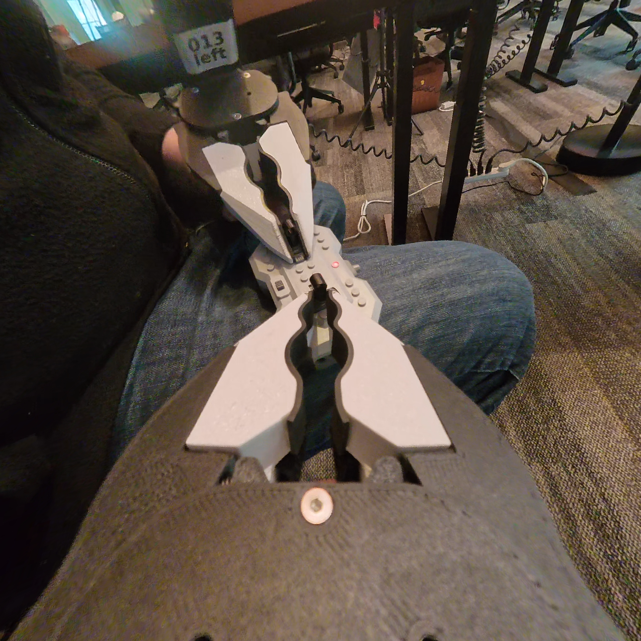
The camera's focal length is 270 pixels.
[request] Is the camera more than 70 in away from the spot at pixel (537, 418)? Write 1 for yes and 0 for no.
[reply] 0
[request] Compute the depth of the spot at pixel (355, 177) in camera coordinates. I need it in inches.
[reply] It's 68.6 in away.
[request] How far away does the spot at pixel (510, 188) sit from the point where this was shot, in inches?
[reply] It's 52.7 in away.
